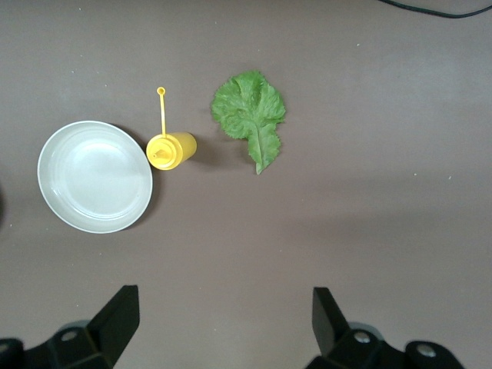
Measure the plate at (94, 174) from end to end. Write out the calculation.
Real span ~ 19.7 cm
Edge pixels: (38, 177), (151, 177)
Span in the image = 151 - 38 = 113 px
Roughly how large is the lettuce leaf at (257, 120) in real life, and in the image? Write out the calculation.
Real span ~ 14.1 cm
Edge pixels: (227, 81), (279, 147)
Span in the image = sqrt((279 - 227)**2 + (147 - 81)**2) = 84 px
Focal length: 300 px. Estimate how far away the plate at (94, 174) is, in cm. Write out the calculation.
Distance = focal length * real span / span in the image = 300 * 19.7 / 113 = 52.3 cm
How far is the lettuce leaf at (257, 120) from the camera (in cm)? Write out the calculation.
Distance = focal length * real span / span in the image = 300 * 14.1 / 84 = 50.4 cm
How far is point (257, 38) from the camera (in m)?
0.491
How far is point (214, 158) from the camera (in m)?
0.530
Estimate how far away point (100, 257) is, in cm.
56.6
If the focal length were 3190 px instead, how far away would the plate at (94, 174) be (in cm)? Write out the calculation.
Distance = focal length * real span / span in the image = 3190 * 19.7 / 113 = 556.1 cm
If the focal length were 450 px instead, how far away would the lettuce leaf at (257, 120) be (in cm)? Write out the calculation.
Distance = focal length * real span / span in the image = 450 * 14.1 / 84 = 75.5 cm
